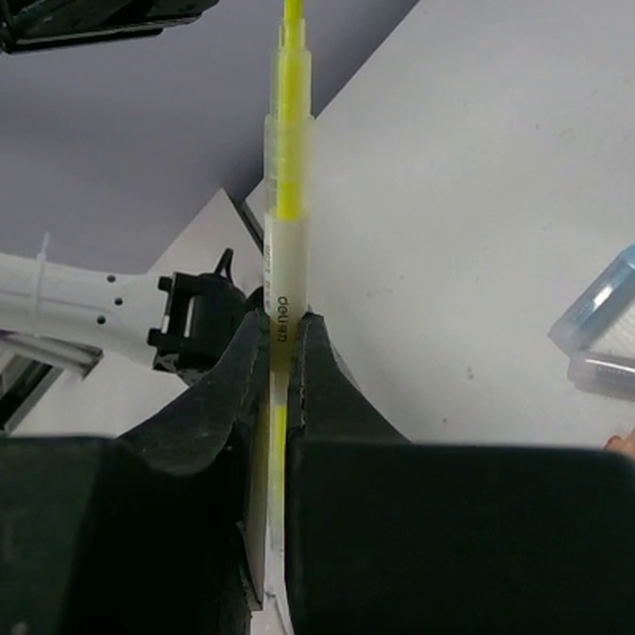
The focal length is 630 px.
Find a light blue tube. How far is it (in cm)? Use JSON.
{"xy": [634, 269], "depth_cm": 41.5}
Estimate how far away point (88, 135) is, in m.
0.71
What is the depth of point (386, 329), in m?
0.54
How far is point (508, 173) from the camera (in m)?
0.53
